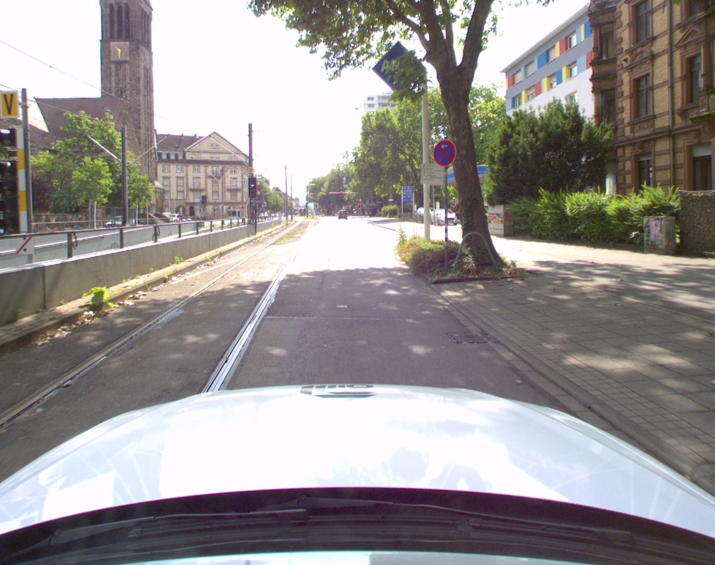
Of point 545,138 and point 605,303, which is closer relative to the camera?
point 605,303

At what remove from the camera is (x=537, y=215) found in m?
19.6

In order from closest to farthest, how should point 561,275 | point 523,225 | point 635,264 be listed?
point 561,275
point 635,264
point 523,225

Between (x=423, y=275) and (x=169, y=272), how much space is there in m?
5.78

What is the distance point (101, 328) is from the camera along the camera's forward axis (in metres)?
5.90

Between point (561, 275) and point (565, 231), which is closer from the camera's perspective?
point (561, 275)

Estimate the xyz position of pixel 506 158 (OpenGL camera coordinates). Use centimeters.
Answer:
(741, 619, -2243)

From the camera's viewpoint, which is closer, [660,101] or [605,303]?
[605,303]

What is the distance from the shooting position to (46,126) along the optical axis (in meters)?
63.1

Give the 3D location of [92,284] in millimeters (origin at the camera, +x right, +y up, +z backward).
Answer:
(-4660, -24, -7702)

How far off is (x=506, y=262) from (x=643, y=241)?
5.47m

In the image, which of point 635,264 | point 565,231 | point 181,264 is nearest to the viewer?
point 635,264

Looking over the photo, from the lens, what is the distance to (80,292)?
6.40 m

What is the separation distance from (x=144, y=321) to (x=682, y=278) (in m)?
9.35

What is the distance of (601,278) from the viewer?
29.5ft

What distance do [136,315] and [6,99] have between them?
12.2 ft

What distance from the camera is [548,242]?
17.8m

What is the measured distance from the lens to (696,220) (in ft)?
40.6

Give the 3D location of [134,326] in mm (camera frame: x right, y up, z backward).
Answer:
(-3053, -572, -6120)

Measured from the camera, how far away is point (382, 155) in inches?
3020

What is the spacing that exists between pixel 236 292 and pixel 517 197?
17900 millimetres

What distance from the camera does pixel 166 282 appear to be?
32.3ft

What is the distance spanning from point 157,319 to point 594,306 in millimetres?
6402
